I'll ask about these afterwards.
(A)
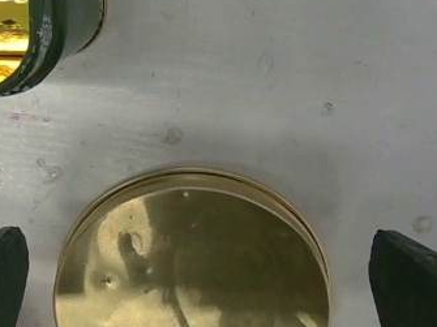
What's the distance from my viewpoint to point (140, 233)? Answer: Point (140, 233) sits about 0.158 meters away.
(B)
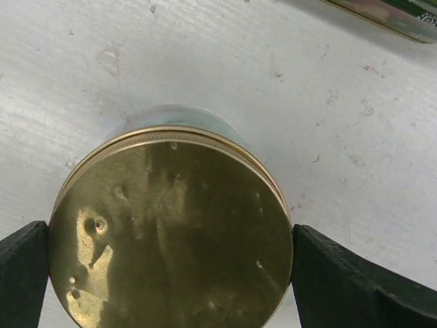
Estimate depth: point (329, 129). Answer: Around 0.202 meters.
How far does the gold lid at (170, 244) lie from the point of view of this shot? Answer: 0.132 meters or so.
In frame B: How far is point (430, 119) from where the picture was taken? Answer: The camera is 0.205 meters from point (430, 119).
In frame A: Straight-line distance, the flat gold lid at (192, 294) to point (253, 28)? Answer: Roughly 0.077 meters.
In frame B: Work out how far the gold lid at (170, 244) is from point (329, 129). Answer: They're about 0.104 meters apart.
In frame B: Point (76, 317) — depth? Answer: About 0.134 meters.
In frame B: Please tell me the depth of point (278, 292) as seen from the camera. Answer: Approximately 0.140 meters.
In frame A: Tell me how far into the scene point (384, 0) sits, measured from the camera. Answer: About 0.148 meters.
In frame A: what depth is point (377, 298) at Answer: It's 0.143 meters away.
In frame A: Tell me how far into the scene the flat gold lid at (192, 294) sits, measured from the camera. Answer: I'd say 0.164 meters.
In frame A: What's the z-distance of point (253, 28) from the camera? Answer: 0.150 meters from the camera.
